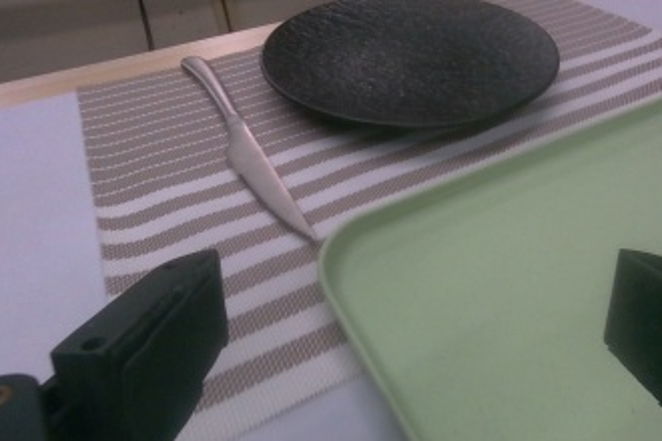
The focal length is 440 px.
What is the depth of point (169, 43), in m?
1.174
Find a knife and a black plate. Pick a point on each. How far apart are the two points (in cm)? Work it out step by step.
Knife: pixel (249, 165), depth ≈ 25.2 cm
Black plate: pixel (390, 63), depth ≈ 32.1 cm
Offset across the image ≈ 12.1 cm
Depth offset = 32.1 - 25.2 = 6.9 cm
Straight-line distance = √(offset across the image² + depth offset²) = √(12.1² + 6.9²) = 13.9 cm
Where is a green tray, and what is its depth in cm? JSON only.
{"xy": [466, 273], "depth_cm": 19.8}
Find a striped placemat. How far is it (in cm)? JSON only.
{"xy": [177, 205], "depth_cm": 23.3}
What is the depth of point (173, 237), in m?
0.218
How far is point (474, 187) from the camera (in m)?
0.231
